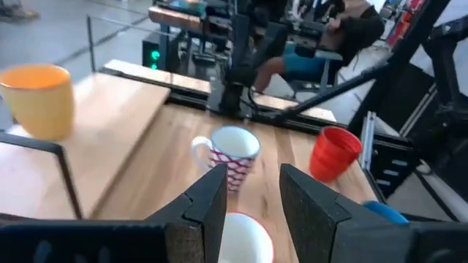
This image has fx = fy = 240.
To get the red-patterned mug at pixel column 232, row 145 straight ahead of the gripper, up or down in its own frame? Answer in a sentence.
It's down.

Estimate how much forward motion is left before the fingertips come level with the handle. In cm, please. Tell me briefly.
27.8 cm ahead.

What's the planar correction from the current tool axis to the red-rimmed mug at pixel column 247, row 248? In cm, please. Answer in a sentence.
It's 0.4 cm to the right and 17.5 cm down.

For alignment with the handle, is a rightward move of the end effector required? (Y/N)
N

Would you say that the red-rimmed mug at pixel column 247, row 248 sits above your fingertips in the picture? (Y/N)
N.

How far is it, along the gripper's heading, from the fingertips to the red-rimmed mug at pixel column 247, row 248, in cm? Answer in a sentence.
I'd say 12.7 cm.

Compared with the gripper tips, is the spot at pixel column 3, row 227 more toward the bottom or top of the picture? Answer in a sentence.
The spot at pixel column 3, row 227 is nearer the bottom of the picture than the gripper tips.

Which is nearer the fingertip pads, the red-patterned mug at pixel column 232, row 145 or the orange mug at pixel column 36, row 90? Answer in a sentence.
The red-patterned mug, it's closer.

